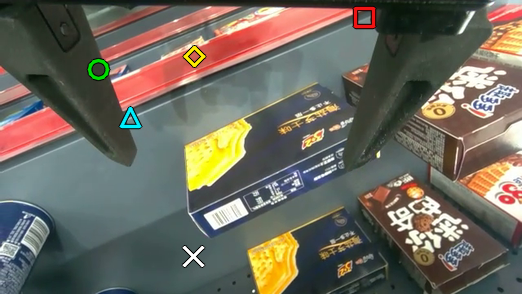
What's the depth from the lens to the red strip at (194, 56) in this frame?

Roughly 276 millimeters

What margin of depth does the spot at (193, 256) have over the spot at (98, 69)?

Roughly 286 millimeters

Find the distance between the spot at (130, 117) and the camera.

Roughly 265 millimeters

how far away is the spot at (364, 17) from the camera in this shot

Roughly 276 millimeters

